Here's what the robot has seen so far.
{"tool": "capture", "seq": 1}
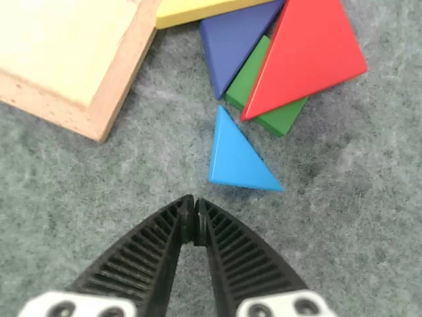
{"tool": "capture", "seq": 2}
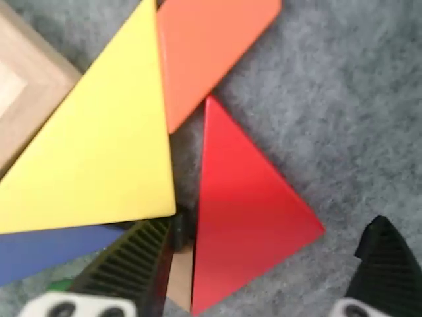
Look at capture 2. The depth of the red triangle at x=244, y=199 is 10.9 centimetres.
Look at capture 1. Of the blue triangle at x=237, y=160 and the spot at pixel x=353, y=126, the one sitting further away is the spot at pixel x=353, y=126.
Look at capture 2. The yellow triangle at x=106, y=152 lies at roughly 9.8 centimetres from the camera.
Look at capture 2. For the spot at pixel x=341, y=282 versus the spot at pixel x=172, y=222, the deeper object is the spot at pixel x=341, y=282.
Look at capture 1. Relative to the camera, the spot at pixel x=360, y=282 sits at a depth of 15.3 centimetres.
